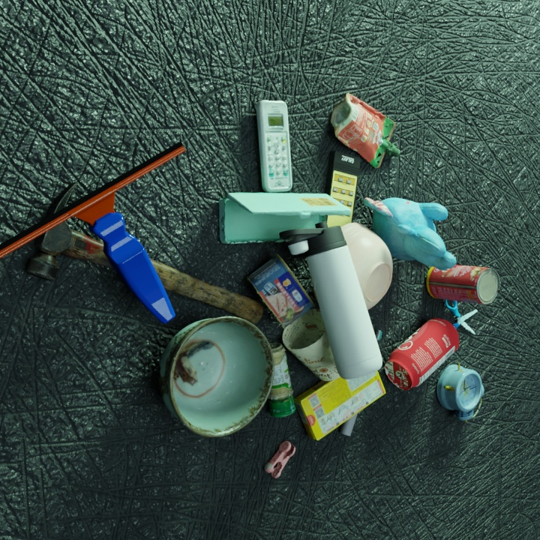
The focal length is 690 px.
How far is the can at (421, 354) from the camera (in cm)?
124.1
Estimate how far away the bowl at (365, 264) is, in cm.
109.6
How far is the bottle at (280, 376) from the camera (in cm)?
104.6
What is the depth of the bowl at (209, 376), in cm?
93.0
